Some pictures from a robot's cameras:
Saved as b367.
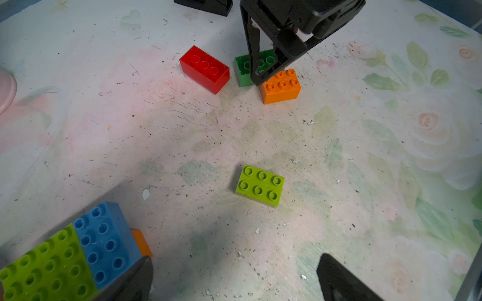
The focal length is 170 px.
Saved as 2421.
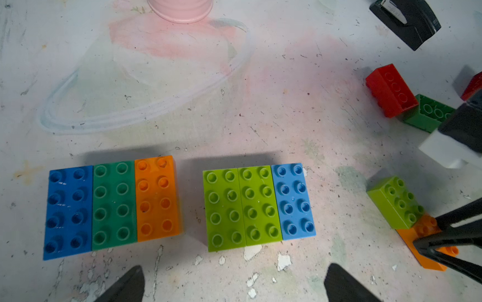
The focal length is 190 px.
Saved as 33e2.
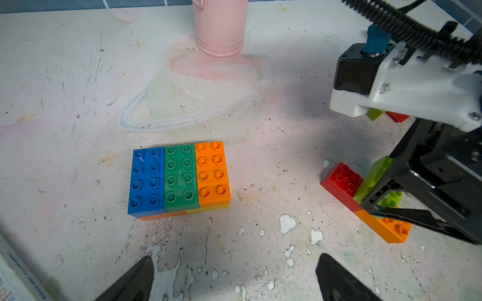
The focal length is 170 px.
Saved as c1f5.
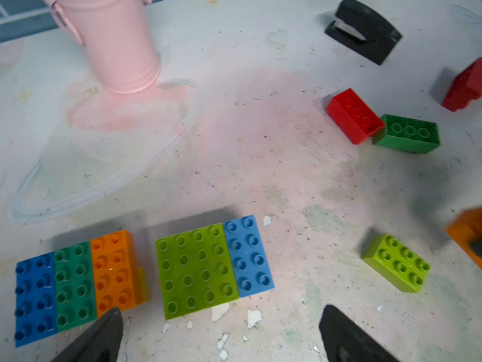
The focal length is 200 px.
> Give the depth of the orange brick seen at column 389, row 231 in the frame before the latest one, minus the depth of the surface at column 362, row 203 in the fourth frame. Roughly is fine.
-0.08 m
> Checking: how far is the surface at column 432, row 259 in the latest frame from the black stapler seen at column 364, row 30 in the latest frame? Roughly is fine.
0.29 m
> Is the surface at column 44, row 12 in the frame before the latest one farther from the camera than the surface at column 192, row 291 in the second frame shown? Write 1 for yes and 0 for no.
1
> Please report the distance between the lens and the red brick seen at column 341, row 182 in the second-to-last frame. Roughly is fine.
0.20 m
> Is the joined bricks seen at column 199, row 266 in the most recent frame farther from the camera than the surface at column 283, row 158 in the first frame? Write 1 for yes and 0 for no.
0
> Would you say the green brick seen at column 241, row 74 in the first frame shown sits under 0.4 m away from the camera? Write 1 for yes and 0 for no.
1
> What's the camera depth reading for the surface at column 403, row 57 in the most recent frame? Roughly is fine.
0.35 m
